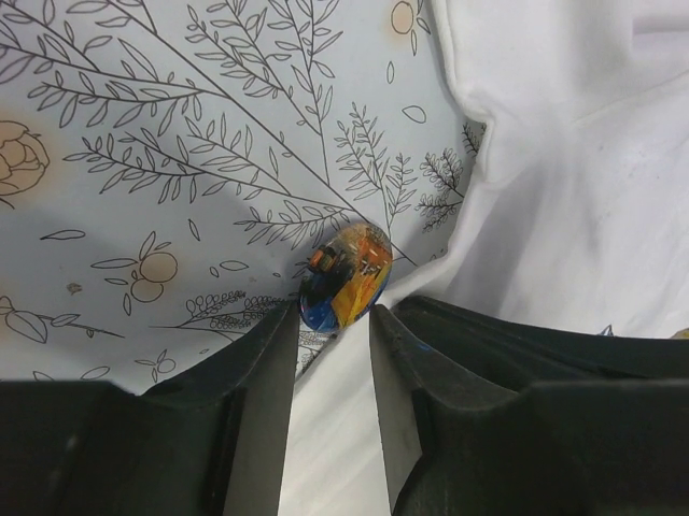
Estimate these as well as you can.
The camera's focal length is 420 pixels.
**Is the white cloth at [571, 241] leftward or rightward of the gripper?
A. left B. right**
B

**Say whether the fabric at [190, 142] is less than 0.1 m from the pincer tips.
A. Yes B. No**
A

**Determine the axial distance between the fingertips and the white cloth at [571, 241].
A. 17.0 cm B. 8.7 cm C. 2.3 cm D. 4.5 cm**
B

